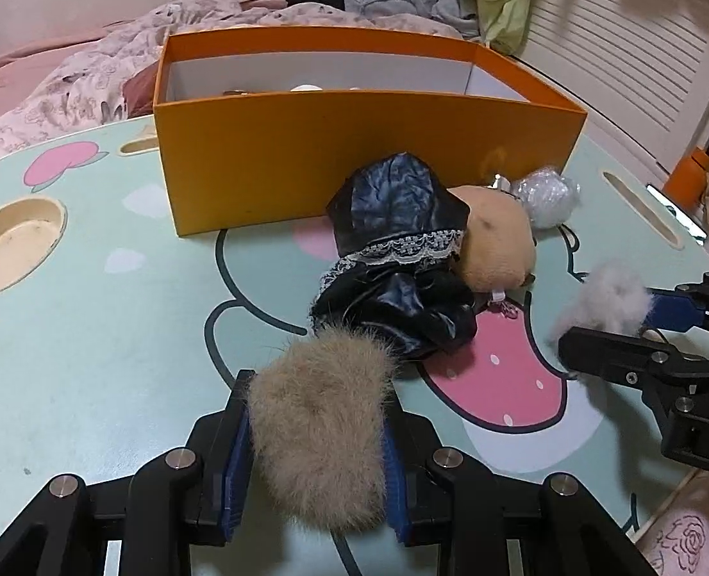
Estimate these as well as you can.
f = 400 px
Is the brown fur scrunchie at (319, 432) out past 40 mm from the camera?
yep
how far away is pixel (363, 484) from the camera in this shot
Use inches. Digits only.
3.3
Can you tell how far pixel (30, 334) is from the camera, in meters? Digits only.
0.119
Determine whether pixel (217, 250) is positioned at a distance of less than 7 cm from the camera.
nope
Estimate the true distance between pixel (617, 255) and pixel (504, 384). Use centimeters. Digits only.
14.5
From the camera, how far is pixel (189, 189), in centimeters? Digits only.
14.9
